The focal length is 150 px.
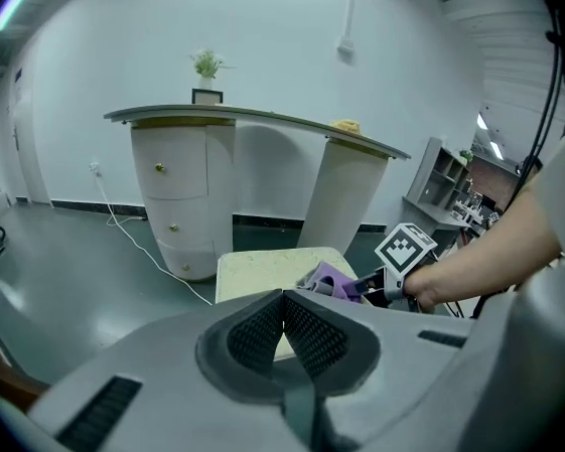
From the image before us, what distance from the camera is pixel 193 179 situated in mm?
427

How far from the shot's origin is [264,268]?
13.82 inches

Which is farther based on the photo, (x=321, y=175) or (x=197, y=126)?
(x=321, y=175)

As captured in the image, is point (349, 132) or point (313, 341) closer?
point (313, 341)

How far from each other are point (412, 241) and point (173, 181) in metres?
0.592

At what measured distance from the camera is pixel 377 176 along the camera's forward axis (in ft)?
1.774

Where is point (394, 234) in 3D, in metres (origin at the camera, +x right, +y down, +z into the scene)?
(0.185, 0.016, 0.221)

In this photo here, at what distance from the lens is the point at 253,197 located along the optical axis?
1.049m

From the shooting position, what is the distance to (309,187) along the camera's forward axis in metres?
1.058

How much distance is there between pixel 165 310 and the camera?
54.6 cm

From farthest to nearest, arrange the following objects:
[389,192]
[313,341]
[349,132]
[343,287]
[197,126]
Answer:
[389,192] → [349,132] → [197,126] → [343,287] → [313,341]

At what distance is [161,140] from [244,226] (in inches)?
34.64

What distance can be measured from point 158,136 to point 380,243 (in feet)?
5.434

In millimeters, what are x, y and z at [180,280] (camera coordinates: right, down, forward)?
(-522, 288, 679)

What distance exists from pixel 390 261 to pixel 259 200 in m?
0.950

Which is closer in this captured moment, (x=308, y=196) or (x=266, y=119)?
(x=266, y=119)

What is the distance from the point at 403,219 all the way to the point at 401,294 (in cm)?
153.2

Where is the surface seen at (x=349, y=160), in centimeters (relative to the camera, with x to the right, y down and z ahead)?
(25.5, -24.3, 51.5)

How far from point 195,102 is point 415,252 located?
0.899m

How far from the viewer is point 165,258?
611 mm

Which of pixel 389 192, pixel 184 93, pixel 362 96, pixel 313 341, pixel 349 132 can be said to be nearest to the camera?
pixel 313 341

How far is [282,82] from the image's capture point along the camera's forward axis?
0.645 meters

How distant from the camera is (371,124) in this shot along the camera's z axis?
32.62 inches
